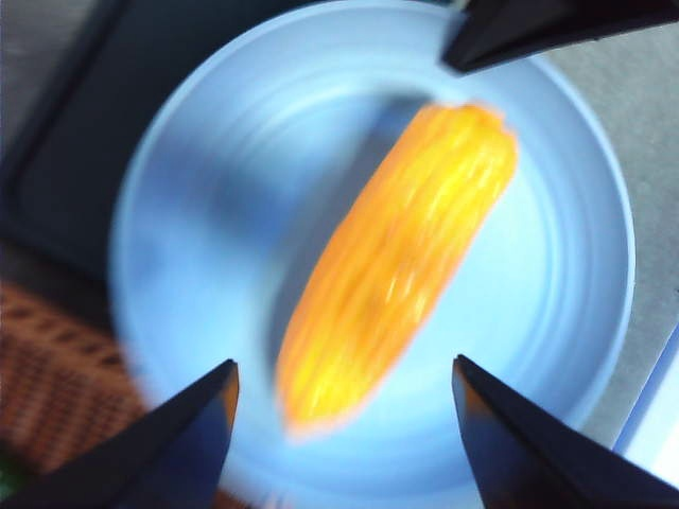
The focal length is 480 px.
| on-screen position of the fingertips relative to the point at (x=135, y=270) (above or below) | below |
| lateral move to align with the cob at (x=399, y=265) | right: 2.0 centimeters |
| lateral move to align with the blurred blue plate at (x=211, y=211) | left: 6.5 centimeters |
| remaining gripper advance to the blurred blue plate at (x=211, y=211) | 11.6 centimeters |
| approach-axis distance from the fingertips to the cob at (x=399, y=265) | 7.9 centimeters |
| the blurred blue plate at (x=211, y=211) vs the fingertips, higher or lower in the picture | higher |
